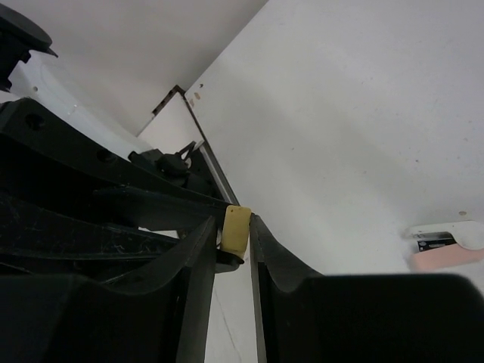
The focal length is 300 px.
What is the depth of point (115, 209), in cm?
17.1
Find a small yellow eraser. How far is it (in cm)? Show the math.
Position in the image: (237, 215)
Endpoints: (232, 253), (240, 206)
Size in pixels = √((240 − 232)² + (253 − 206)²) = 48 px
True size ≈ 2.4 cm
Depth = focal length × true size ÷ size in pixels = 300 × 2.4 ÷ 48 = 15.0 cm
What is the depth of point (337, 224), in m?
0.35
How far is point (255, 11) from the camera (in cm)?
63.8
